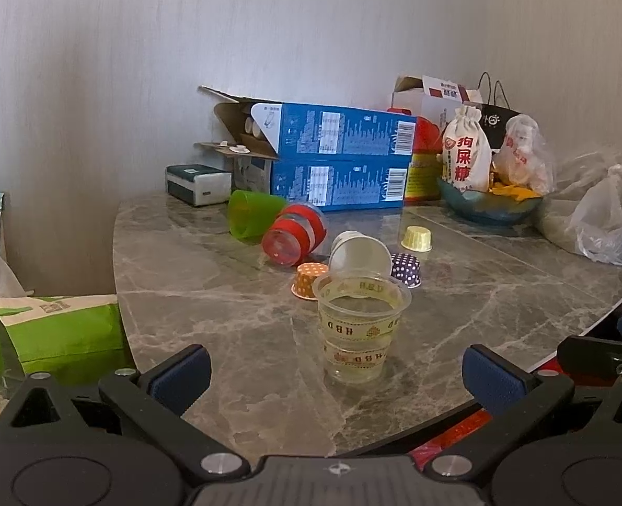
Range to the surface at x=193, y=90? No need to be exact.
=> 795 millimeters
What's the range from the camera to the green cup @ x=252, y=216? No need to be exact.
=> 566 millimeters
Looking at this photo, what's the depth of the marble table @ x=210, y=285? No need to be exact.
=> 444 millimeters
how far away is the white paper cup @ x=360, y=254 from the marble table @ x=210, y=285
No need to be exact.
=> 176 millimeters
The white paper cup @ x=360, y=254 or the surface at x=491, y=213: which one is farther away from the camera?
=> the surface at x=491, y=213
